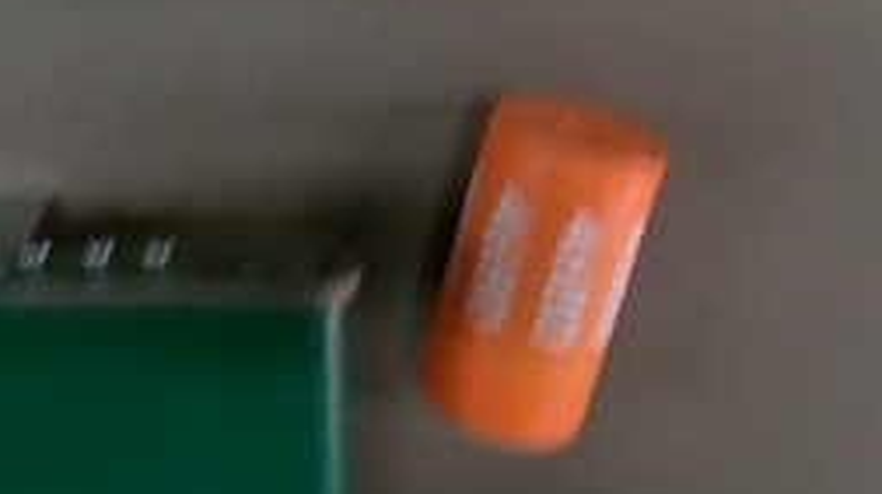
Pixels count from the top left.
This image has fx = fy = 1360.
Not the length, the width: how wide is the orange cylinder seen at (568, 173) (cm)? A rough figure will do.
4 cm
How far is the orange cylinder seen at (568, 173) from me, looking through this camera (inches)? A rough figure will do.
13 in
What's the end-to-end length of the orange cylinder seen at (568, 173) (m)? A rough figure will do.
0.09 m
